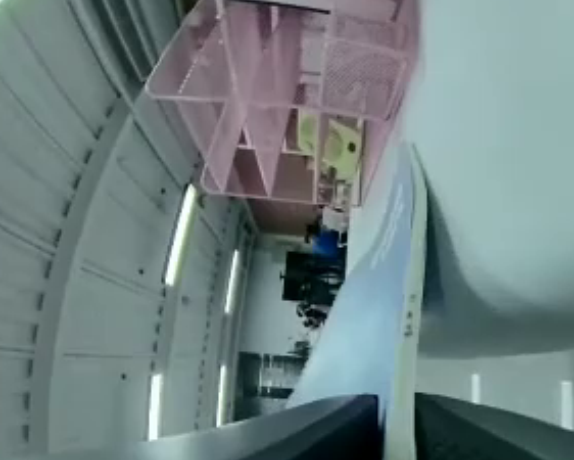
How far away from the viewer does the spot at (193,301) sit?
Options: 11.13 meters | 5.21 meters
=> 5.21 meters
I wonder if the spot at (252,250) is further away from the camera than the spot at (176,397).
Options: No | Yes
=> Yes
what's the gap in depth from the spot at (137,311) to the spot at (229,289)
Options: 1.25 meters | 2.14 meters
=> 2.14 meters
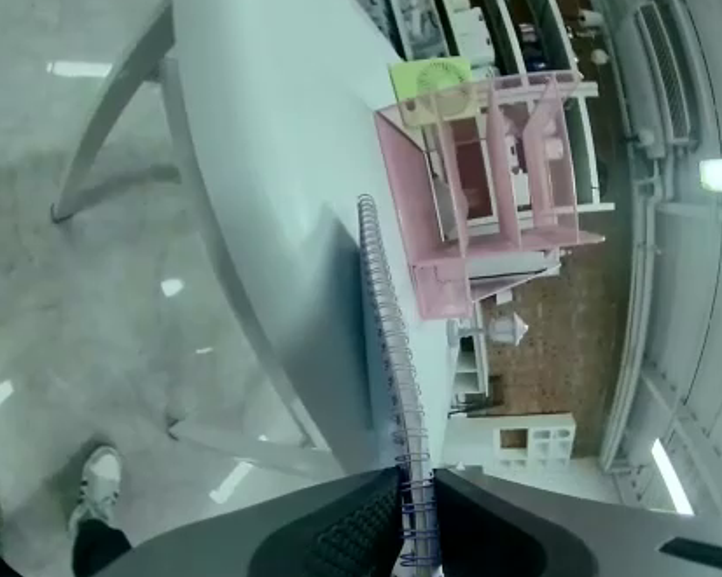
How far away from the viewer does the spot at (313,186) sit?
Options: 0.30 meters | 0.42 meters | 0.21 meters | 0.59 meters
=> 0.21 meters
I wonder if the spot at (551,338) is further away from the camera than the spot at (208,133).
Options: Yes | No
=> Yes
